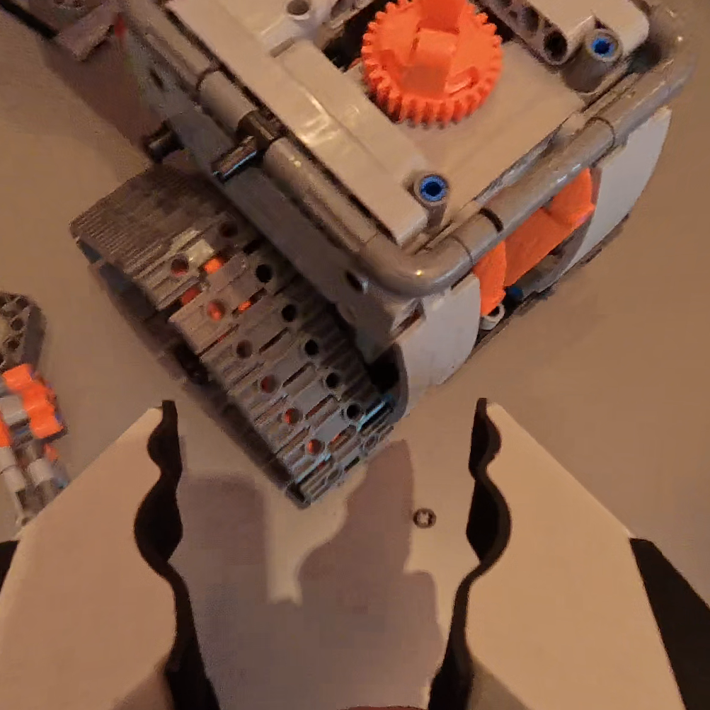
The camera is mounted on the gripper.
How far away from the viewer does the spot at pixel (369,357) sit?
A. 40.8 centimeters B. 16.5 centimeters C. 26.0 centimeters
B
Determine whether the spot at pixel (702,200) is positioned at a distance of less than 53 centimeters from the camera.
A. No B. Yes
B
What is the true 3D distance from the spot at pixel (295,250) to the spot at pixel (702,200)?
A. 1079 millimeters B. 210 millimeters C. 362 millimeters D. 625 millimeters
B
